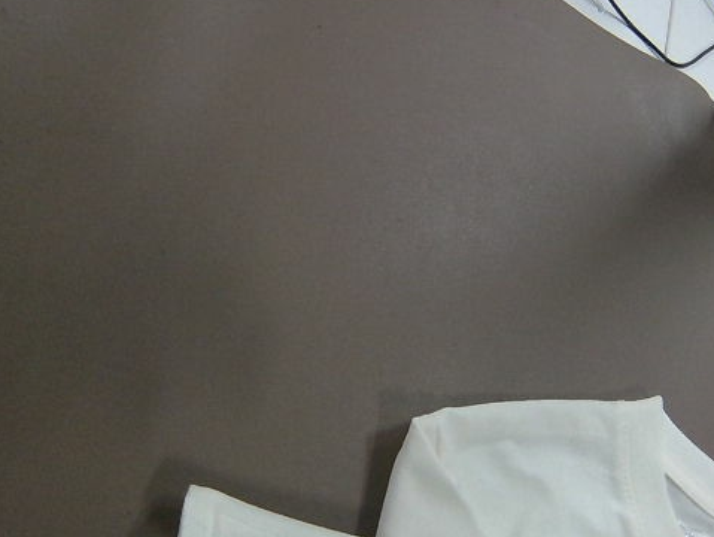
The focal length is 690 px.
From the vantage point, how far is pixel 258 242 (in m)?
0.272

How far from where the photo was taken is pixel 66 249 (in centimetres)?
24.2

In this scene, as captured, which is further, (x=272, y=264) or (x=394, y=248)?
(x=394, y=248)

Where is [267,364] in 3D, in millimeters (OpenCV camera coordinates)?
(-33, 35, 258)

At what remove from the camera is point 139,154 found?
26.4 cm

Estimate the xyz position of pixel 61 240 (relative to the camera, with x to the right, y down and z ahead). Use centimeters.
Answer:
(-10.2, -1.0, 24.2)

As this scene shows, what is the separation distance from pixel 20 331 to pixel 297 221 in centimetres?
10.8

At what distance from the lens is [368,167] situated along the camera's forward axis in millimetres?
305

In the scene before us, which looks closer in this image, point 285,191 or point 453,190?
point 285,191

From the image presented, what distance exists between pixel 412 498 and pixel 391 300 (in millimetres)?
79

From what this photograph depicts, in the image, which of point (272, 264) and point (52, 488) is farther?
point (272, 264)

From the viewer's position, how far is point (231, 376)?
0.823 feet

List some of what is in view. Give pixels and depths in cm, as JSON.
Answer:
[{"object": "cloth", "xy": [570, 521], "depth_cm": 28.8}]

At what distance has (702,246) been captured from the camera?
380mm

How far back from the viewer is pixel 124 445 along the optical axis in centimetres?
22.9

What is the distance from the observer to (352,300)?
0.281 m

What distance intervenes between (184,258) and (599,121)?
244 mm

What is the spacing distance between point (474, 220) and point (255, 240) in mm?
106
